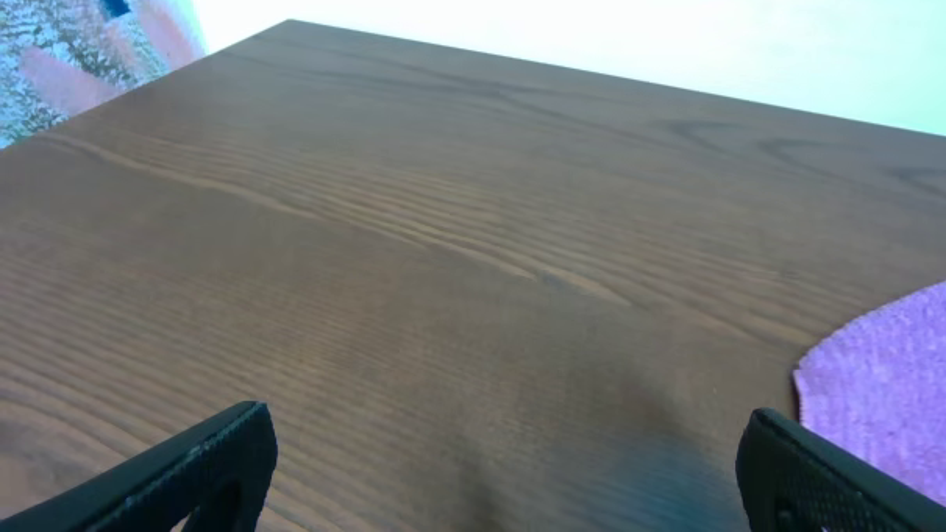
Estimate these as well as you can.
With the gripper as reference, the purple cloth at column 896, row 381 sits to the right.
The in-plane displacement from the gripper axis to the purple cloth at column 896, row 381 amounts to 21.8 cm to the right and 11.4 cm down.
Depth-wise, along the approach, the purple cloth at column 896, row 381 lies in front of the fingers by 14.8 cm.
